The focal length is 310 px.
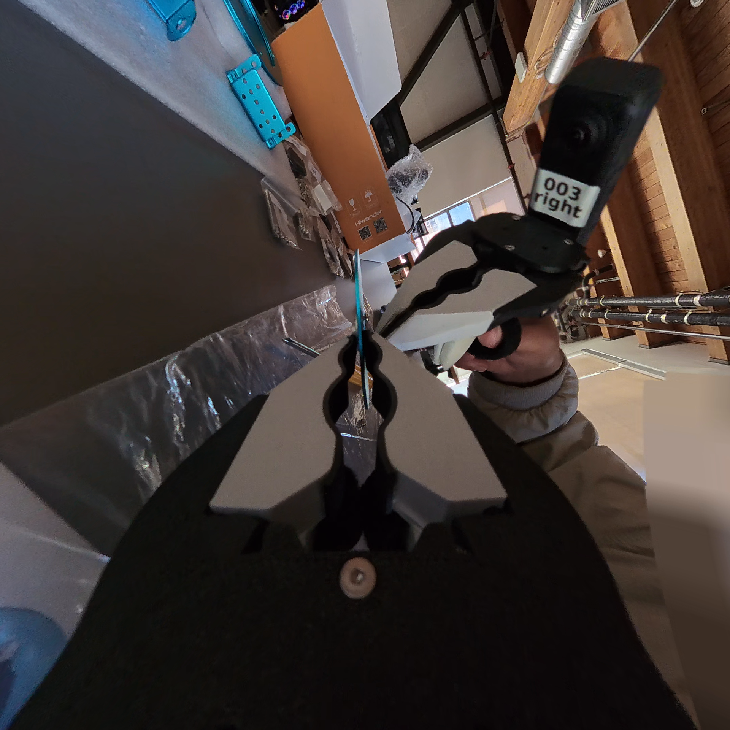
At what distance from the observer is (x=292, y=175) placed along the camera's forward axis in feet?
1.039

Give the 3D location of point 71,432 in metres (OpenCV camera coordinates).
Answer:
(-0.081, 0.018, 0.084)

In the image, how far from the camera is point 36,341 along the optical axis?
84 mm

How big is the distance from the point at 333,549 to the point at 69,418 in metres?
0.136

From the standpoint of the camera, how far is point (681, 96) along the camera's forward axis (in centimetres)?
268.9

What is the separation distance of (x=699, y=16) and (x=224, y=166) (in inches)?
176.12

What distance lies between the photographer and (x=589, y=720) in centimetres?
3.7

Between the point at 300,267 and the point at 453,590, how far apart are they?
26.1cm

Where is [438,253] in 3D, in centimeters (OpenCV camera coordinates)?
(4.7, -7.1, 19.6)

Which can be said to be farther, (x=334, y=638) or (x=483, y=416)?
(x=483, y=416)

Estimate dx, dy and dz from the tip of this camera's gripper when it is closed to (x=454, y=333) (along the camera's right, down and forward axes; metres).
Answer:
(0.048, -0.003, 0.012)

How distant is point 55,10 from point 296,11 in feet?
14.112

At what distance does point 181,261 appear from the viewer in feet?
0.468

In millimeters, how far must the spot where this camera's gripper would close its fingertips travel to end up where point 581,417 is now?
311

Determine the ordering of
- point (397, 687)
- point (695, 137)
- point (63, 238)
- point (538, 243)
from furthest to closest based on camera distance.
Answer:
point (695, 137) > point (538, 243) > point (63, 238) > point (397, 687)

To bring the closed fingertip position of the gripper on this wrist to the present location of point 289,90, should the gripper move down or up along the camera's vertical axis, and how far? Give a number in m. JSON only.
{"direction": "up", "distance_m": 0.350}

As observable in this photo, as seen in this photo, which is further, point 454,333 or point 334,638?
point 454,333

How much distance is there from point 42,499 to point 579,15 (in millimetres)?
4626

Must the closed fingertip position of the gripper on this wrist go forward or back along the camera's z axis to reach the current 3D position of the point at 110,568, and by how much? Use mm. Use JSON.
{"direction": "back", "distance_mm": 98}

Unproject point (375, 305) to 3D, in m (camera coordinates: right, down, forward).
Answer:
(0.018, -0.099, 0.509)

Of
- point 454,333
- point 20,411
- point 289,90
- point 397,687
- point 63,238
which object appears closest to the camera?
point 397,687

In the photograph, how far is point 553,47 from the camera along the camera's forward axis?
3634mm

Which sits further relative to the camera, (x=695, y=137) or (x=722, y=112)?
(x=695, y=137)

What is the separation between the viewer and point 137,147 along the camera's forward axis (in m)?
0.140

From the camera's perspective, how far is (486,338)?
19.2cm

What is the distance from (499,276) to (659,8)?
456.4 cm

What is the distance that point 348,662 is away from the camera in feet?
0.136
